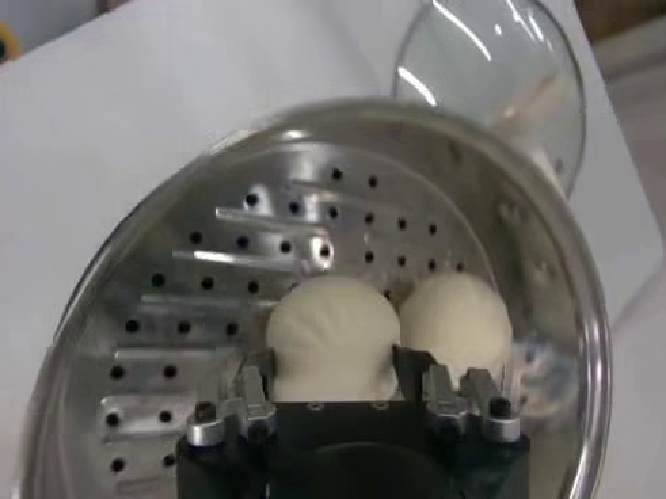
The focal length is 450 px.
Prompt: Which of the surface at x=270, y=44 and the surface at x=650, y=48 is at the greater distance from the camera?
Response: The surface at x=650, y=48.

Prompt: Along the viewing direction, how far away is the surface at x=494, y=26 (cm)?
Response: 51.5 centimetres.

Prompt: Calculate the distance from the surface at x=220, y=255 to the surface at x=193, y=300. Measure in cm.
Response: 2.7 centimetres.

